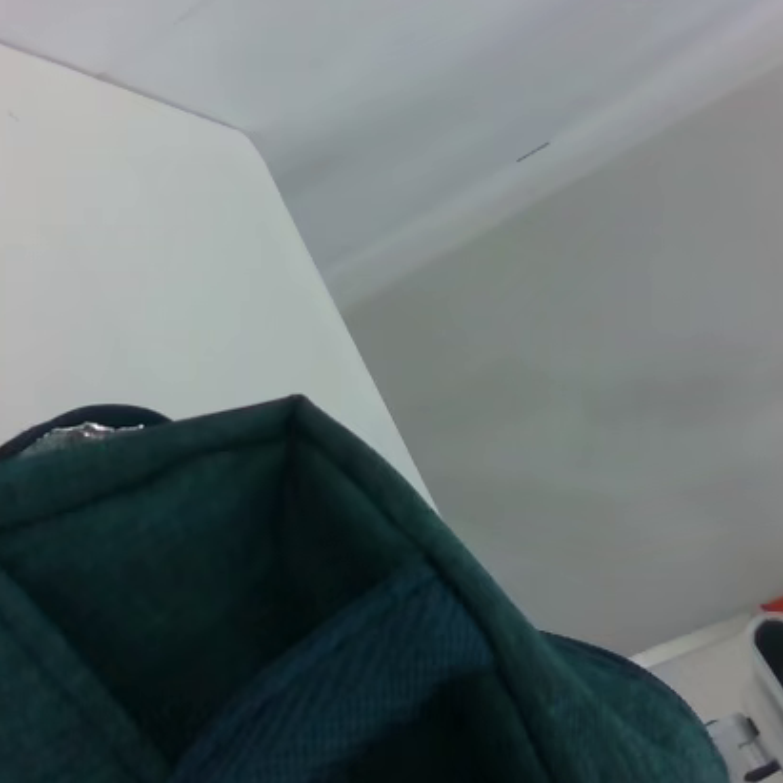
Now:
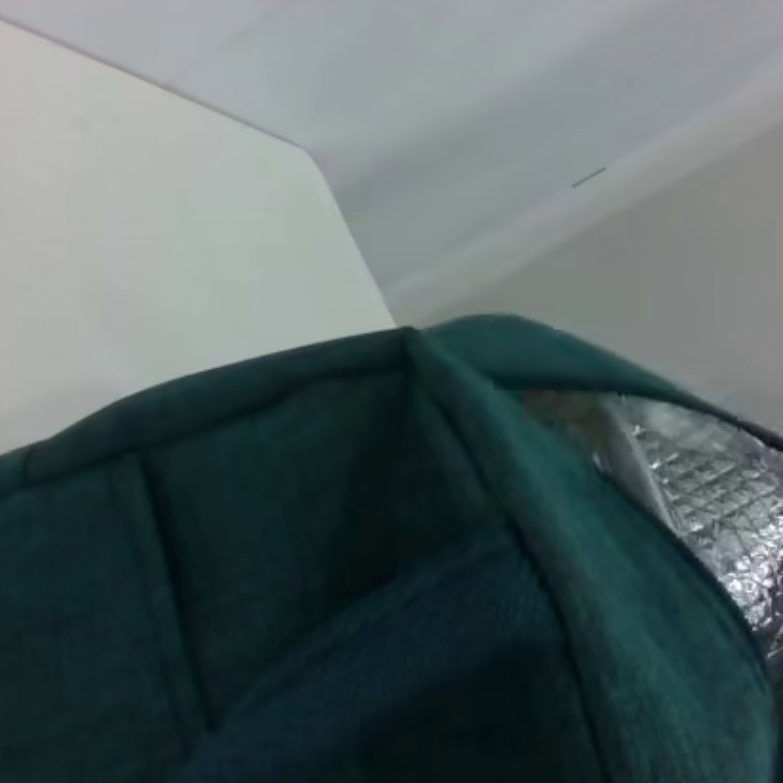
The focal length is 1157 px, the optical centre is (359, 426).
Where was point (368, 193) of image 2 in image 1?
[308, 172]
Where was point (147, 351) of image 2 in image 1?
[76, 335]
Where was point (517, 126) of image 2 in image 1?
[452, 108]
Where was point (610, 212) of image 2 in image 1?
[553, 187]
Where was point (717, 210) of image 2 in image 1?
[656, 185]
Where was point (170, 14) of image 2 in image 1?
[99, 8]
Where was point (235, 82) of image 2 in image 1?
[167, 71]
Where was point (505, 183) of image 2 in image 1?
[445, 162]
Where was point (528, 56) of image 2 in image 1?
[457, 42]
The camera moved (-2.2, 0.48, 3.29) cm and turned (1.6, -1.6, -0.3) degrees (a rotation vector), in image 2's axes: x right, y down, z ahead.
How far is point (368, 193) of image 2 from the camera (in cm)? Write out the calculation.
Match in image 1: (308, 172)
Lens distortion: small
Without the rotation = (308, 172) rotated by (-1.6, 1.6, 0.3) degrees = (342, 206)
Shift in x = 342 − 368 = -26 px
Pixels from centre = 342 − 359 = -17 px
Depth = (focal length × move right − pixels from centre × move ahead) / shift = (1157 × (-2.2) − (-17) × 3.29) / (-26) = (-2545.4 − (-55.93)) / (-26) = -2489.47 / (-26) = 95.7 cm
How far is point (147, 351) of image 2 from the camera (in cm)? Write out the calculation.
Match in image 1: (76, 335)
Lens distortion: small
Without the rotation = (76, 335) rotated by (-1.6, 1.6, 0.3) degrees = (111, 367)
Shift in x = 111 − 147 = -36 px
Pixels from centre = 111 − 359 = -248 px
Depth = (focal length × move right − pixels from centre × move ahead) / shift = (1157 × (-2.2) − (-248) × 3.29) / (-36) = (-2545.4 − (-815.92)) / (-36) = -1729.48 / (-36) = 48.0 cm
